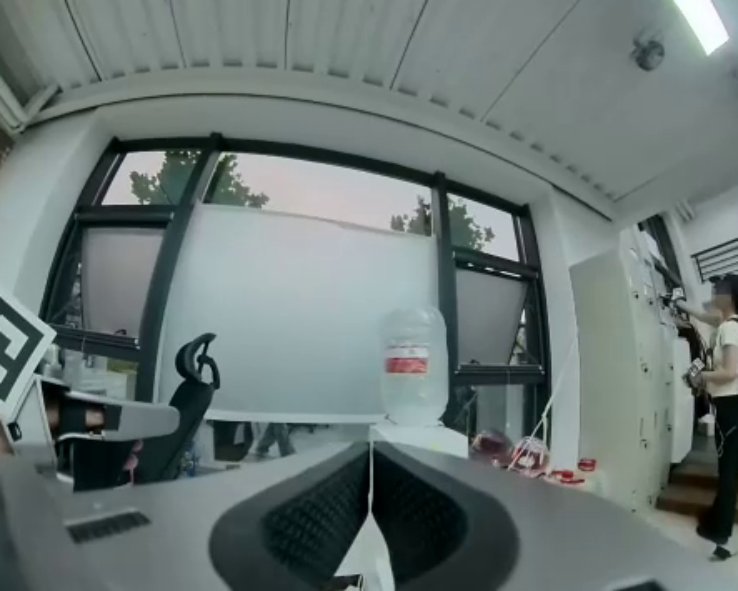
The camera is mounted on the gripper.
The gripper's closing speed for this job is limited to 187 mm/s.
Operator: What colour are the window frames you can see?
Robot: The window frames are black or dark grey.
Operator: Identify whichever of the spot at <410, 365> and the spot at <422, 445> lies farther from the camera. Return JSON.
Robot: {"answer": "spot at <410, 365>"}
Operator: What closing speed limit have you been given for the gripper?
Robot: 187 mm/s
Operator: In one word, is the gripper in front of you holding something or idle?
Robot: Idle
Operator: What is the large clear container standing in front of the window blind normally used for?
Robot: It is normally used to supply drinking water from a dispenser.
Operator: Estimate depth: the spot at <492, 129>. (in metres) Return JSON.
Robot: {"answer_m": 1.72}
